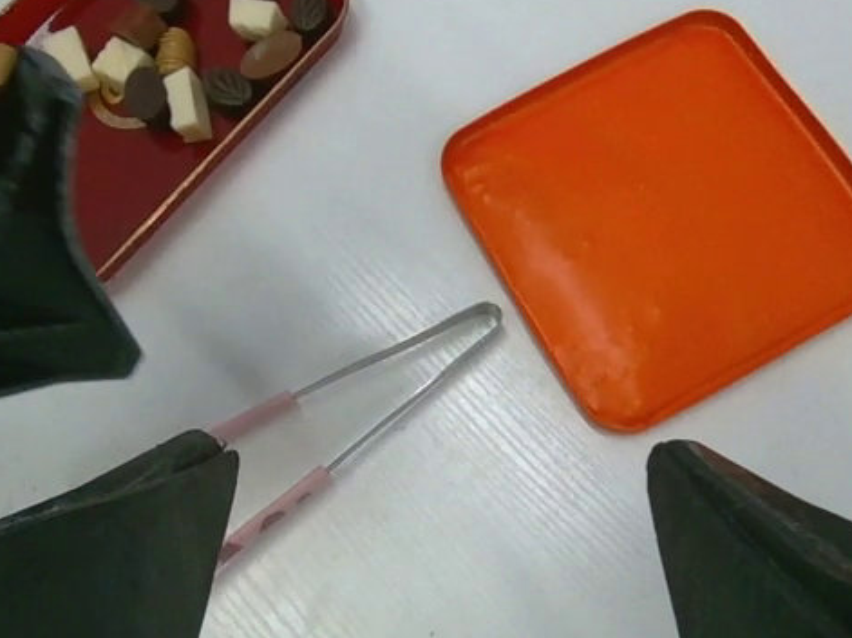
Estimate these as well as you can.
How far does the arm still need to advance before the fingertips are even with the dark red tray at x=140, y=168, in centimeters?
27.7
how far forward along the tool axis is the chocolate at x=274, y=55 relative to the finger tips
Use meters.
0.318
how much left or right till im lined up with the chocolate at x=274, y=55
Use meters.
left by 0.095
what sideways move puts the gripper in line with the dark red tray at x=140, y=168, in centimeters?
left by 17.2
